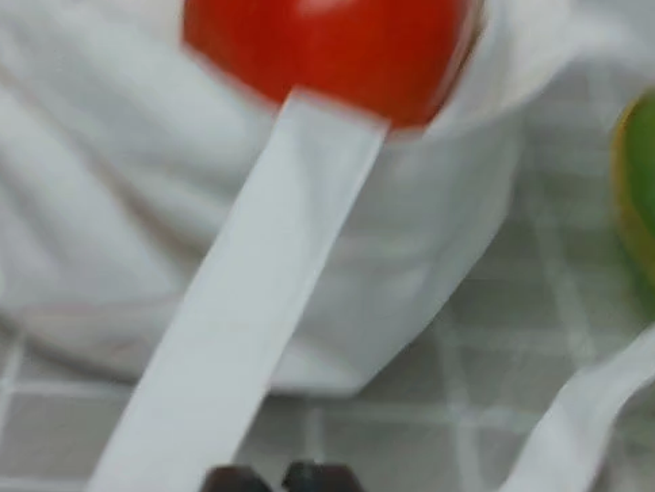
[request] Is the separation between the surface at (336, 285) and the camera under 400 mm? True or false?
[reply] True.
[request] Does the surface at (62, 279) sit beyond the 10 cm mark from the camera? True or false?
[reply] True.
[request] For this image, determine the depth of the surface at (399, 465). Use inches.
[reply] Roughly 13.9 in from the viewpoint.
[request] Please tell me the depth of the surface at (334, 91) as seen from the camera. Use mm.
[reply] 275 mm or so.
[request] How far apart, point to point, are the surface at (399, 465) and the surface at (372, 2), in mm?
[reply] Roughly 142 mm.
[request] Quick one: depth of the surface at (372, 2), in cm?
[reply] Close to 27.3 cm.
